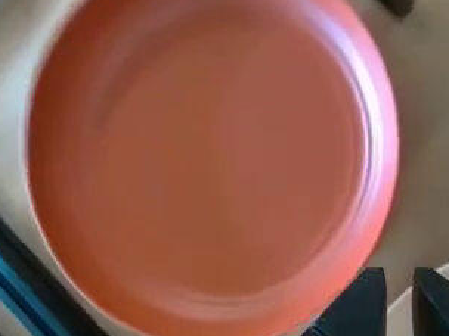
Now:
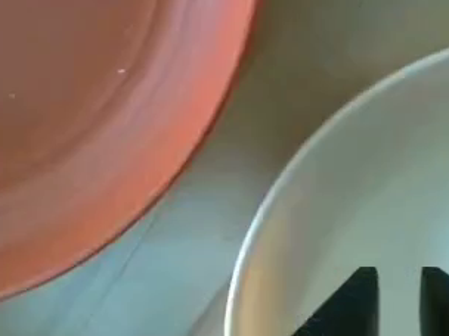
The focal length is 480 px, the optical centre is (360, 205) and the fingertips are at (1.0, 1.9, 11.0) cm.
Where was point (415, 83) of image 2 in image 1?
out of view
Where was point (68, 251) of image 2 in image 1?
[281, 327]
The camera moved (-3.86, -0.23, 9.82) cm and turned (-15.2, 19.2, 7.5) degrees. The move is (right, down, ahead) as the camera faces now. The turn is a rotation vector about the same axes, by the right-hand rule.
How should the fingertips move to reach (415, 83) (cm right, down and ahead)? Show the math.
In image 1: out of view, so can't triangulate
Depth ≈ 13.6 cm
Right of the camera = (x - centre x) · depth / focal length = (415 - 360) · 13.6 / 480 = 1.6 cm
Down from the camera = (y - centre y) · depth / focal length = (83 - 205) · 13.6 / 480 = -3.5 cm
Offset = (right, down, depth) - fingertips = (1.6, -3.5, 13.6) - (1.0, 1.9, 11.0) = (0.6, -5.4, 2.6) cm
Would closing now pinch that exact spot? no
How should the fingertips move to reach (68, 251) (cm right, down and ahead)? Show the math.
In image 1: (281, 327)
Lens distortion: small
With the camera's turn undone = (281, 327) rotated by (15.2, -19.2, -7.5) degrees = (115, 224)
Disparity in x = 115 - 68 = 47 px
Pixels from centre = 115 - 360 = -245 px
Depth = (focal length · move right - pixels from centre · move ahead) / disparity = (480 · (-3.86) - (-245) · 9.82) / 47 = (-1852.8 - (-2405.9)) / 47 = 553.1 / 47 = 11.8 cm
Right of the camera = (x - centre x) · depth / focal length = (68 - 360) · 11.8 / 480 = -7.2 cm
Down from the camera = (y - centre y) · depth / focal length = (251 - 205) · 11.8 / 480 = 1.1 cm
Offset = (right, down, depth) - fingertips = (-7.2, 1.1, 11.8) - (1.0, 1.9, 11.0) = (-8.2, -0.8, 0.8) cm
Would closing now pinch that exact spot? no
